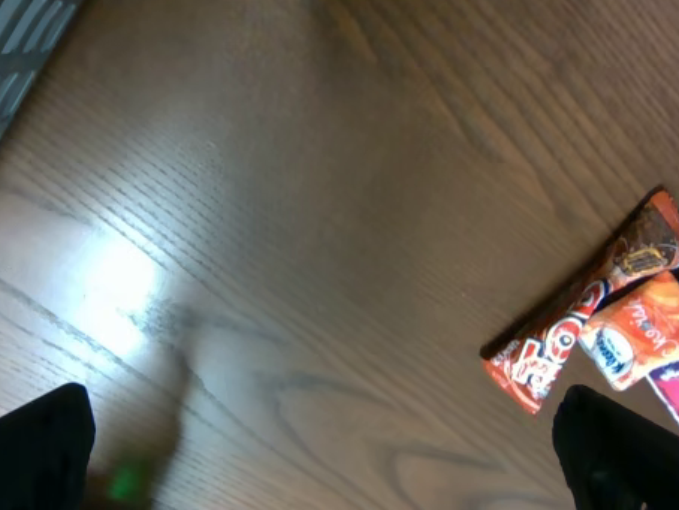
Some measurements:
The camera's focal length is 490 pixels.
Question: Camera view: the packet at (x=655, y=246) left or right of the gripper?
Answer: Right

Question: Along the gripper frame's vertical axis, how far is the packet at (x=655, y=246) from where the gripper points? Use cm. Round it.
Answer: Down: 7cm

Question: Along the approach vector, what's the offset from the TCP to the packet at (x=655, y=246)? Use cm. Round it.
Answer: 22cm

